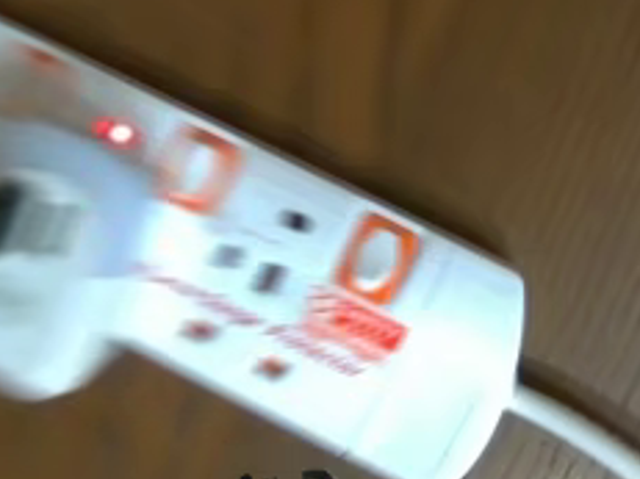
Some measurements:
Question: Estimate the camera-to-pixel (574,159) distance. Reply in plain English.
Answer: Roughly 25.8 cm from the viewpoint.

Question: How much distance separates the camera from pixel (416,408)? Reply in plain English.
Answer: Roughly 24.7 cm.

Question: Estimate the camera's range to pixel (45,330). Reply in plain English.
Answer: 22.5 cm, roughly.

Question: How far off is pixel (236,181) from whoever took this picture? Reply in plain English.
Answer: It's about 24.6 cm away.

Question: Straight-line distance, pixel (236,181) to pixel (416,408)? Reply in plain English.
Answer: Somewhere around 7.9 cm.

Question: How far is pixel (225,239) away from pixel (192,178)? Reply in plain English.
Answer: That's roughly 1.9 cm.

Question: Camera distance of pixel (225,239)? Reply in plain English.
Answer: It's about 24.7 cm away.

